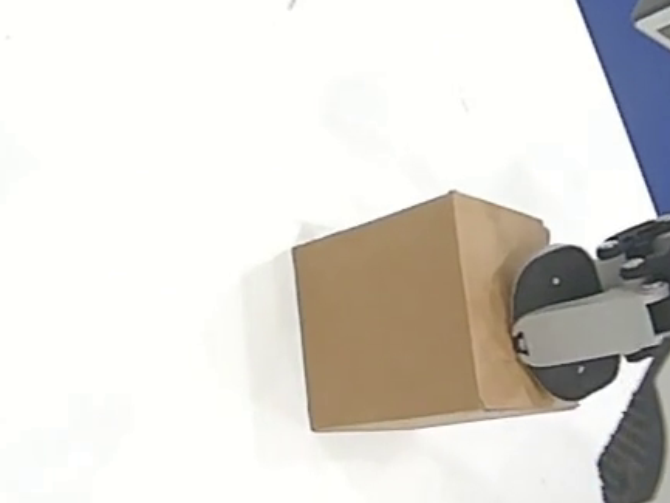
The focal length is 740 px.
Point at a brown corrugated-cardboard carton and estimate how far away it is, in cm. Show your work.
Position in the image: (404, 302)
Edge pixels: (413, 208), (441, 423)
Apparent size = sqrt((441 - 413)**2 + (423 - 208)**2) = 217 px
Real size ~ 8.2 cm
Depth = focal length * real size / apparent size = 740 * 8.2 / 217 = 28.0 cm
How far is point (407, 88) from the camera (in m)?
0.43
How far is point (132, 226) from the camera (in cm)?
26.6
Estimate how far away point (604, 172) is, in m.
0.64
